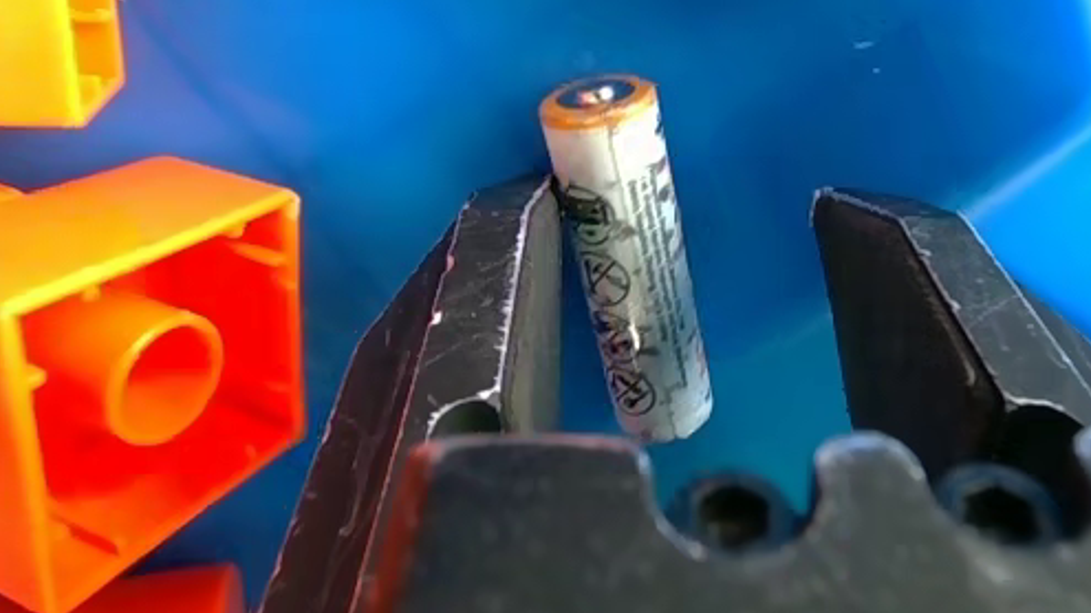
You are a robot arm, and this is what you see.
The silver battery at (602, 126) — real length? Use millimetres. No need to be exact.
50 millimetres
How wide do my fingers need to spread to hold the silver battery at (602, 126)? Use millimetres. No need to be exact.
13 millimetres
